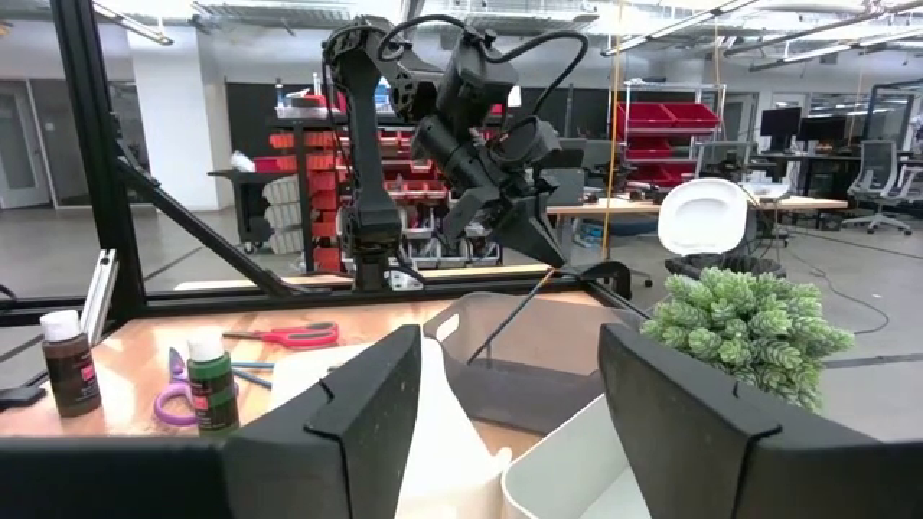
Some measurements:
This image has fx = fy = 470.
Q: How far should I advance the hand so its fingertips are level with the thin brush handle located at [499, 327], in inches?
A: 14.9 inches
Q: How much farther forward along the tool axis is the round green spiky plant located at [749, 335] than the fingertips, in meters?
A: 0.220 meters
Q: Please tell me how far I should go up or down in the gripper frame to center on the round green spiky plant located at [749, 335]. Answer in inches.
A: 4.9 inches down
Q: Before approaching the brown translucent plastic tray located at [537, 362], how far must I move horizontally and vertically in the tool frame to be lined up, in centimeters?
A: 7.4 centimeters right and 23.9 centimeters down
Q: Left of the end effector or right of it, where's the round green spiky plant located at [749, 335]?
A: right
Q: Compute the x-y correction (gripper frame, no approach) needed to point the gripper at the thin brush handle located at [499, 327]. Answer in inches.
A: 1.2 inches right and 8.0 inches down
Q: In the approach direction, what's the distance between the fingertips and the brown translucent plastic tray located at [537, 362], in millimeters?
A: 362 millimeters
